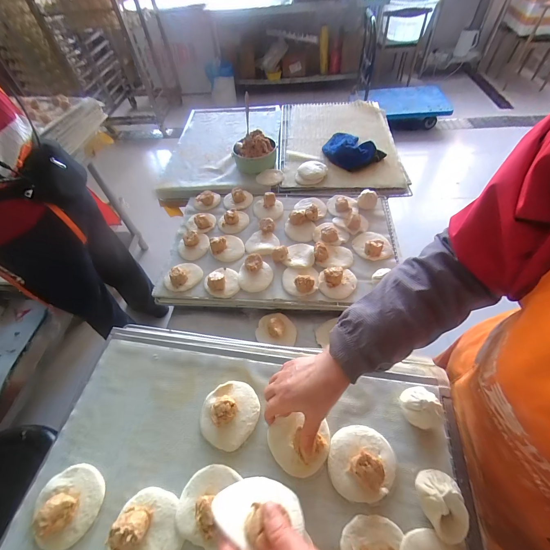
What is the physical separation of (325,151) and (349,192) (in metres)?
0.20

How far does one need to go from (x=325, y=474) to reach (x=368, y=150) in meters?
0.89

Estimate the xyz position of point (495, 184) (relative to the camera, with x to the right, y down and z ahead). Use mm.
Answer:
(213, -87, 263)

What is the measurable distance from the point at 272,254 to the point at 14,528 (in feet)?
2.01

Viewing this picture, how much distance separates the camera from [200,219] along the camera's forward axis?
2.513 ft

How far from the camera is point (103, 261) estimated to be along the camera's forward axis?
121.5 centimetres

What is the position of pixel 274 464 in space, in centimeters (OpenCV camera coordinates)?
(-0.1, 27.7, 39.9)

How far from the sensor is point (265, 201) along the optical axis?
806 mm

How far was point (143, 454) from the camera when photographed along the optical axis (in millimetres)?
420

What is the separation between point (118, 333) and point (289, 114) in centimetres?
104.2

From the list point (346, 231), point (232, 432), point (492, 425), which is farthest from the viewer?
point (346, 231)

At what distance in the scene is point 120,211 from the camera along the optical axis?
173.3cm

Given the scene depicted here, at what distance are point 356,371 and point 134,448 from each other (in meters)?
0.36

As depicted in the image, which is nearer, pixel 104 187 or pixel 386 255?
pixel 386 255

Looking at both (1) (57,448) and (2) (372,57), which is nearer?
(1) (57,448)

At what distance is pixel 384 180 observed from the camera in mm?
852

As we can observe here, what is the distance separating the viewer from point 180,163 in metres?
1.00

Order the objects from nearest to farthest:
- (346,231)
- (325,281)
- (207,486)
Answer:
(207,486), (325,281), (346,231)

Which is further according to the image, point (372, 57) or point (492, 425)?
point (372, 57)

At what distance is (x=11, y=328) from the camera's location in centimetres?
145.4

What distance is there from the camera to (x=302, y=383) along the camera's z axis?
1.205ft

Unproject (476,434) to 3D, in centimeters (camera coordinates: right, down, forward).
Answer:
(27.8, 22.0, 37.6)

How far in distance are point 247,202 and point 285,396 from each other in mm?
620
